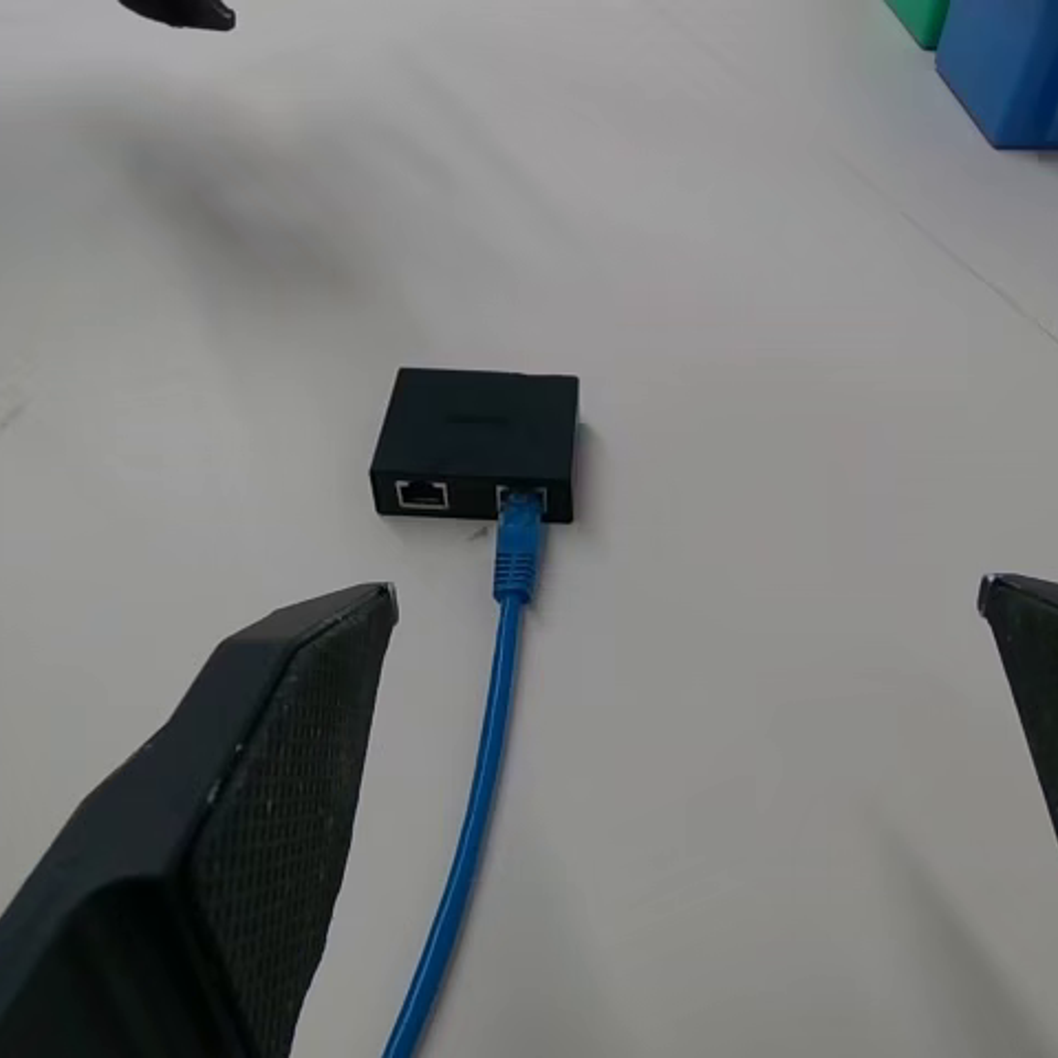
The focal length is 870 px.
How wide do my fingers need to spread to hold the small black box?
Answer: 52 millimeters
